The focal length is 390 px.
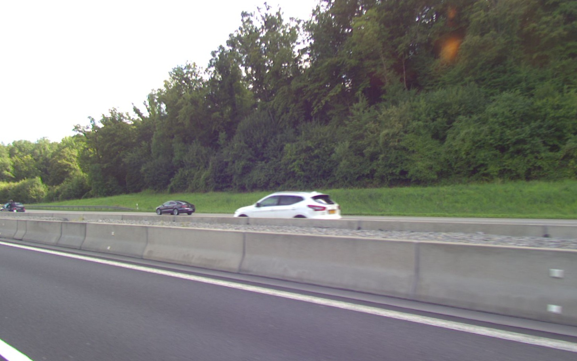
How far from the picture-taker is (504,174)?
127 feet

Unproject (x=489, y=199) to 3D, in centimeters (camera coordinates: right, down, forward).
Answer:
(1489, 138, 3122)

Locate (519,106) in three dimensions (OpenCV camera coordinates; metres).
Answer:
(20.98, -6.53, 38.95)

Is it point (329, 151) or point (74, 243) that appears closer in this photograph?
point (74, 243)

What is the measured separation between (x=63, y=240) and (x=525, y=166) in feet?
124

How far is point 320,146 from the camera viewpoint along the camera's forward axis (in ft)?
165

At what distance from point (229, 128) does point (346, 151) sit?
1410 inches

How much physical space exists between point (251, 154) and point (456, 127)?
26741mm

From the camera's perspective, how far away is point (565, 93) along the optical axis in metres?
42.9

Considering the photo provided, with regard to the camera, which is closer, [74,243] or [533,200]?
[74,243]

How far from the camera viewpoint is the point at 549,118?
37.7 meters

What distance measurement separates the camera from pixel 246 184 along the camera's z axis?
2197 inches

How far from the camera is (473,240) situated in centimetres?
688

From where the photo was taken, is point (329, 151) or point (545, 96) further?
point (329, 151)

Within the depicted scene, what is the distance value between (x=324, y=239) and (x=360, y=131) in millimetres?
42646

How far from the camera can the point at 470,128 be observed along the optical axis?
39.6 meters

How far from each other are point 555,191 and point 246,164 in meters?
36.1

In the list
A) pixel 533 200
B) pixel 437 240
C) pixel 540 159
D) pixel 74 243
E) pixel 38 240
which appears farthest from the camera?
pixel 540 159

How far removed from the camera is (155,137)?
7629cm

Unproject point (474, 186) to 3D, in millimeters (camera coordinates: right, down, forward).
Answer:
(15838, 561, 35814)

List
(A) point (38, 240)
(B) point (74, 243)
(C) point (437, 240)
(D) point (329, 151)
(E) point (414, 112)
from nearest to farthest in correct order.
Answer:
(C) point (437, 240) < (B) point (74, 243) < (A) point (38, 240) < (E) point (414, 112) < (D) point (329, 151)

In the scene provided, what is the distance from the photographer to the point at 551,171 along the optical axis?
3629cm

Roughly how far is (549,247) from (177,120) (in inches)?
3041
